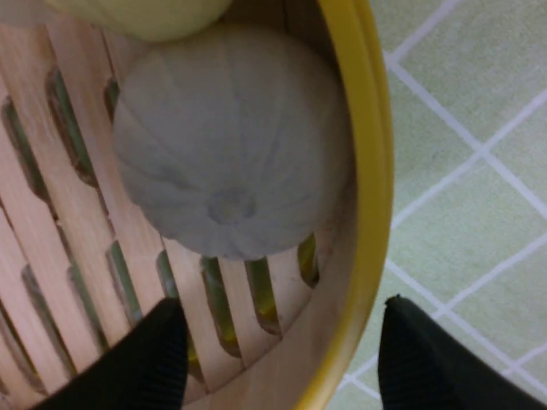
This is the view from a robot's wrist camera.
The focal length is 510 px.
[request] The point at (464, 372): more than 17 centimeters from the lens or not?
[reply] no
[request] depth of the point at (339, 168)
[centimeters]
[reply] Looks like 9.8 centimeters.
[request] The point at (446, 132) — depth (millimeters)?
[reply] It's 154 millimeters away.
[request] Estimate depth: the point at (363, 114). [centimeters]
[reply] That's 8.9 centimeters.
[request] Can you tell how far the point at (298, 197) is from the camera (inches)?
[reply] Maybe 3.8 inches.
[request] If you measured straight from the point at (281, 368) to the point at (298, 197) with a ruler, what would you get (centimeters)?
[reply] Close to 7.3 centimeters.
